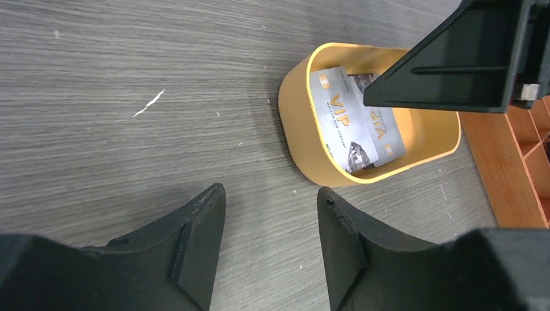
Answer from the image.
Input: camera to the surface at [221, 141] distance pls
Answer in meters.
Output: ~0.183 meters
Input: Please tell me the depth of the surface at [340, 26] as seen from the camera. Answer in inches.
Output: ~10.8 inches
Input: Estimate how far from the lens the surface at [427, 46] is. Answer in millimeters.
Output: ~169 millimeters
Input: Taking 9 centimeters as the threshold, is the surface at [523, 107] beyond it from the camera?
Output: Yes
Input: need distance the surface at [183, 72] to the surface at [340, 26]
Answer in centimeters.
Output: ~17.2 centimeters
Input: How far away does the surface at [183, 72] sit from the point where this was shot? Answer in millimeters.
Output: ~179 millimeters
